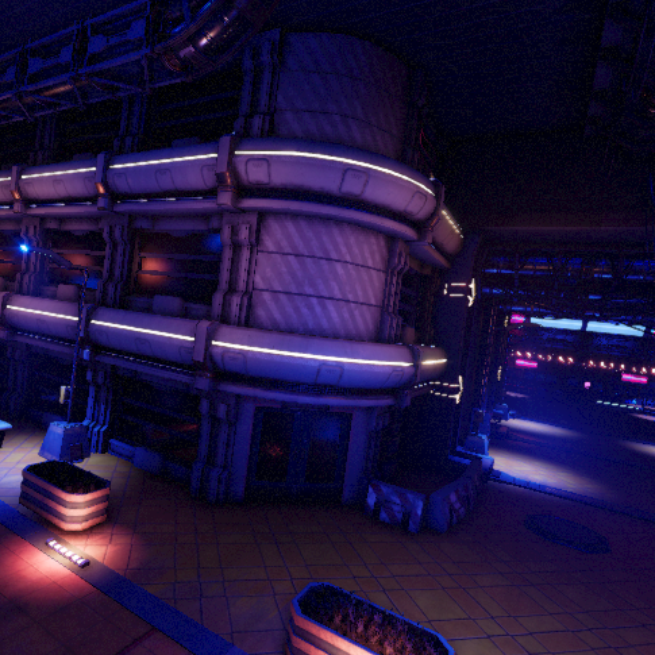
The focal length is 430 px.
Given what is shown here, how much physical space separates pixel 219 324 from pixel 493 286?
14.7 meters

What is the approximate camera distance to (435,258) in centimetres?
1509

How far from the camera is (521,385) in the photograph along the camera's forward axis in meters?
61.9

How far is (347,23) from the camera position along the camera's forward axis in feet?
36.5

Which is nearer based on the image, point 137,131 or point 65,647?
point 65,647

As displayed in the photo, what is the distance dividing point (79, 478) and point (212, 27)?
32.4 feet

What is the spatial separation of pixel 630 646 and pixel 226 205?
474 inches

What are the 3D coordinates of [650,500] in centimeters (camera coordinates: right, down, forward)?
(1194, 646, 1738)

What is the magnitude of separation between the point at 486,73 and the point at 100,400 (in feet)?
50.1

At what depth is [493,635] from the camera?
7846mm

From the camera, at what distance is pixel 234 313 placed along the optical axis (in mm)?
11026

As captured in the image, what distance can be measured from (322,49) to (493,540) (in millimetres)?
13397

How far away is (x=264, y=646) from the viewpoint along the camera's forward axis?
656 centimetres

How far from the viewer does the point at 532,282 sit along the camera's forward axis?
20.2 metres

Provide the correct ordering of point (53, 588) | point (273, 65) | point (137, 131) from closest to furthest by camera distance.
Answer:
point (53, 588) → point (273, 65) → point (137, 131)

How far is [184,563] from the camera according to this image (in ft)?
27.1

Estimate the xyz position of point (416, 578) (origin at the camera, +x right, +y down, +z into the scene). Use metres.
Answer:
(1.81, 5.23, 9.21)

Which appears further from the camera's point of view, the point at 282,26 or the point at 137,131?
the point at 137,131

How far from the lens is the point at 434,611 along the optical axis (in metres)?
8.22

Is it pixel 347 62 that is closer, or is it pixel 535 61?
pixel 347 62

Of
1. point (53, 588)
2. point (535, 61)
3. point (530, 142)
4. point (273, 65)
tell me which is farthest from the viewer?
point (530, 142)

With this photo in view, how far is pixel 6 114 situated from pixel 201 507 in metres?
12.5

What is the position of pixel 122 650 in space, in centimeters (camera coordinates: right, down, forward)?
(-298, 466, 597)
